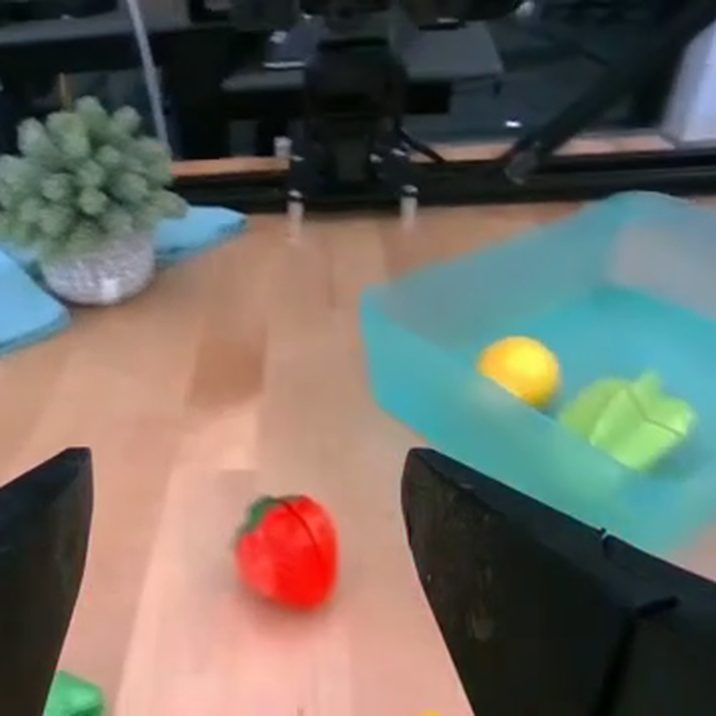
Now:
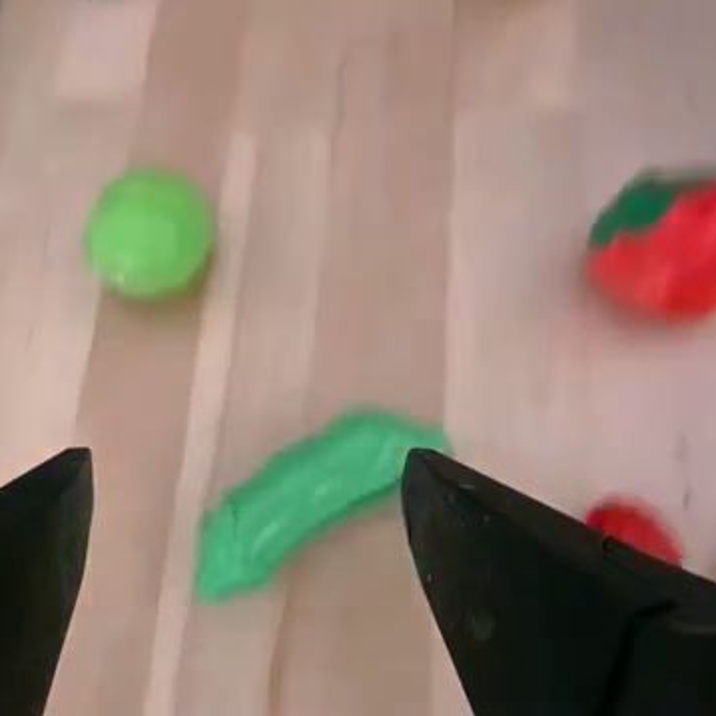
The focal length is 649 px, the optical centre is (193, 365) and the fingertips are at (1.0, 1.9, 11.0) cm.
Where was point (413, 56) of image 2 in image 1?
[153, 430]
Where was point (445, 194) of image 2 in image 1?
[156, 516]
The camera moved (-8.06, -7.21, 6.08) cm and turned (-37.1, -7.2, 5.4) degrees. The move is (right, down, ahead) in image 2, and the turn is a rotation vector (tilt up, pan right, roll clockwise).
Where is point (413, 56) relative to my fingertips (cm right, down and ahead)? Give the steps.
Match in image 1: (153, 430)
Lens distortion: small
Corrected for the turn = (153, 430) rotated by (37.1, 7.2, -5.4) degrees = (222, -31)
Parallax in x = 222 - 413 = -191 px
Pixels from centre = 222 - 193 = 29 px
Depth = (focal length × move right - pixels from centre × move ahead) / parallax = (649 × (-8.06) - 29 × 6.08) / (-191) = (-5230.94 - 176.32) / (-191) = -5407.26 / (-191) = 28.3 cm
Right of the camera ≈ 9.7 cm
Down from the camera ≈ -13.6 cm
Offset = (right, down, depth) - fingertips = (9.7, -13.6, 28.3) - (1.0, 1.9, 11.0) = (8.7, -15.5, 17.3) cm
If I closed now, would that point be between the fingertips? no
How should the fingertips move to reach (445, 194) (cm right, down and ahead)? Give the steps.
Match in image 1: (156, 516)
Lens distortion: small
Corrected for the turn = (156, 516) rotated by (37.1, 7.2, -5.4) degrees = (235, 75)
Parallax in x = 235 - 445 = -210 px
Pixels from centre = 235 - 193 = 42 px
Depth = (focal length × move right - pixels from centre × move ahead) / parallax = (649 × (-8.06) - 42 × 6.08) / (-210) = (-5230.94 - 255.36) / (-210) = -5486.3 / (-210) = 26.1 cm
Right of the camera = (x - centre x) × depth / focal length = (445 - 193) × 26.1 / 649 = 10.1 cm
Down from the camera = (y - centre y) × depth / focal length = (194 - 365) × 26.1 / 649 = -6.9 cm
Offset = (right, down, depth) - fingertips = (10.1, -6.9, 26.1) - (1.0, 1.9, 11.0) = (9.1, -8.8, 15.1) cm
If I closed now, would that point be between the fingertips? no
